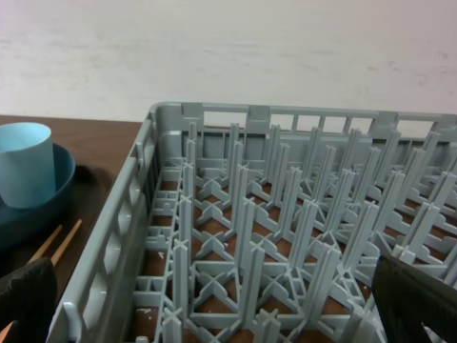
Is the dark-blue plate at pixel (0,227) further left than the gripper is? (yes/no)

yes

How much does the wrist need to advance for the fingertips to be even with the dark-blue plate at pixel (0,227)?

15.9 centimeters

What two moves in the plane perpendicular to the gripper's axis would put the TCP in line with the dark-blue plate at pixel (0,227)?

19.8 centimeters left, then 9.2 centimeters down

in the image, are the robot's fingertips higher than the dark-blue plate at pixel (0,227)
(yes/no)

no

